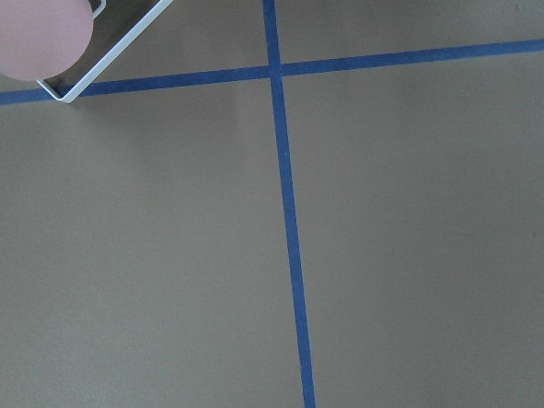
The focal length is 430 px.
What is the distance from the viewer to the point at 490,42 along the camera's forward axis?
0.350 m

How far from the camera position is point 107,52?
1.125 ft

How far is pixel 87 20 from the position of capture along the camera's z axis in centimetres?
27.9

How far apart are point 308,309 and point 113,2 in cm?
29.7

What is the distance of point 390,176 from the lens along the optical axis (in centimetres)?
35.8

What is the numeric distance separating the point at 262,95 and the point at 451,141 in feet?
0.531

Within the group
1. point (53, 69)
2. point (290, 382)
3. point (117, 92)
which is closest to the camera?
point (53, 69)

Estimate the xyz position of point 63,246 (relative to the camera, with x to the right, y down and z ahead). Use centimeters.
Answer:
(-17.2, 3.5, 35.6)

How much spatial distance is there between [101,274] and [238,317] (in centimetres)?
12.0

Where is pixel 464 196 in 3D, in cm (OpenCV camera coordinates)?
(16.3, -0.6, 36.0)

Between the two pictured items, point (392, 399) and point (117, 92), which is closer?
point (117, 92)

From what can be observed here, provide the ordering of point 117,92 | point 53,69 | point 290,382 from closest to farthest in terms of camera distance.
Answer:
point 53,69
point 117,92
point 290,382

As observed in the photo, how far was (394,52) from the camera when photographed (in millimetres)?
349

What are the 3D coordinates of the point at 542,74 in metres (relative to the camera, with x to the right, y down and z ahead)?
(0.226, -0.108, 0.353)

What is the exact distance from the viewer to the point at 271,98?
35.0cm

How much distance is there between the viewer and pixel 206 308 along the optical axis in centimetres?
36.3

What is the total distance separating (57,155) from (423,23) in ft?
1.041

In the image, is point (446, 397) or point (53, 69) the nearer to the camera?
point (53, 69)

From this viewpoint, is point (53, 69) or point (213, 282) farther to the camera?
point (213, 282)

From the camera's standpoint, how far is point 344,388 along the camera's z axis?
1.220 ft

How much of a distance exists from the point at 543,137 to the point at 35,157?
422 mm

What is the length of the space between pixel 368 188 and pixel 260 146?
97 millimetres

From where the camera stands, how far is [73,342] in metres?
0.363
